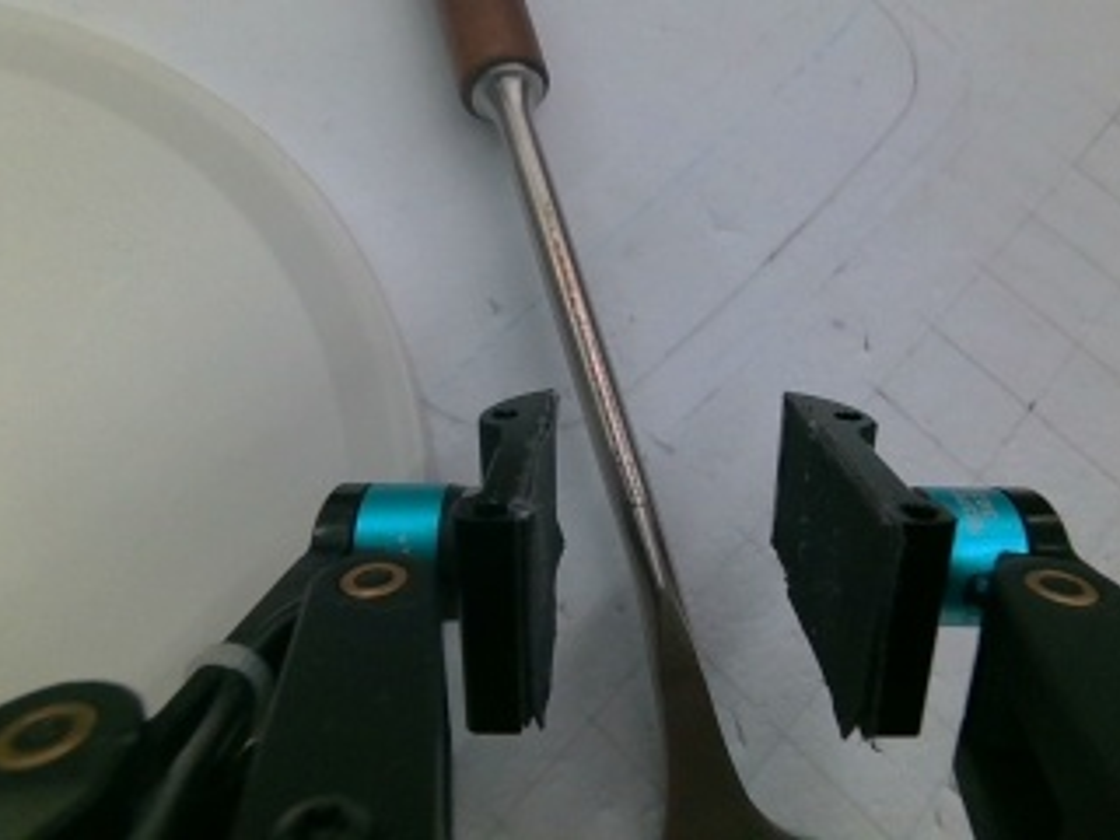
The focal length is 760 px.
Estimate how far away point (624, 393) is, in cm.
13.7
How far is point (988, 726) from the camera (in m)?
0.069
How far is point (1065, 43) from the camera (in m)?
0.180
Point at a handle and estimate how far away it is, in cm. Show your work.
Pixel: (477, 43)
Edges: (454, 58), (532, 37)
Apparent size = √((532 - 454)² + (58 - 37)²) = 81 px
Real size ≈ 1.5 cm
Distance from the camera = focal length × real size / apparent size = 760 × 1.5 / 81 = 14.1 cm
